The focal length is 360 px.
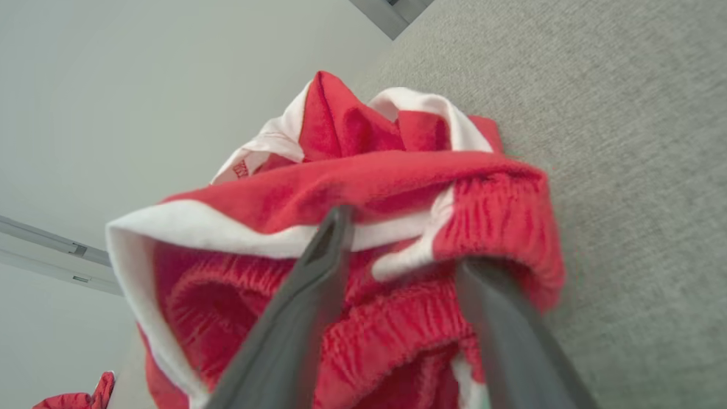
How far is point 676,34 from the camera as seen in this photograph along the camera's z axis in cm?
10.2

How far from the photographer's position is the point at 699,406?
0.229 feet

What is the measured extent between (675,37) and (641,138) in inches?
1.45

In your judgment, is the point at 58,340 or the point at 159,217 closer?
the point at 159,217

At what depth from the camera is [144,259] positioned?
115mm

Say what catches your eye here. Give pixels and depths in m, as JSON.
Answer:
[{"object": "gathered waistband", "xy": [497, 217], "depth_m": 0.087}]

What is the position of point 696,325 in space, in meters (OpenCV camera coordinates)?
(0.073, 0.027, 0.075)

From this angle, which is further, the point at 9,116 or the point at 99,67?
the point at 9,116

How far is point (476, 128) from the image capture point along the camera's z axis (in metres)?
0.14

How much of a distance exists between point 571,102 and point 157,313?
0.15m

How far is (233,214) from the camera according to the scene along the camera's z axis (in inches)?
4.51

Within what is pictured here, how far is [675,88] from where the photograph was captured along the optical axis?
9.6 cm

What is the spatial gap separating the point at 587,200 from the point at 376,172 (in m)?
0.06

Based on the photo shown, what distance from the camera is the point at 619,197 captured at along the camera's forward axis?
9.7 centimetres

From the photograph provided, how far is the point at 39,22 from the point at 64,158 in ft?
1.00

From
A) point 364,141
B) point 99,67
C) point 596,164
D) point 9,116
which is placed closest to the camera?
point 596,164

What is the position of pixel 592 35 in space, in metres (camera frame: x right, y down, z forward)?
(0.086, -0.063, 0.127)

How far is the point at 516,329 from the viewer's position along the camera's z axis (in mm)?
70
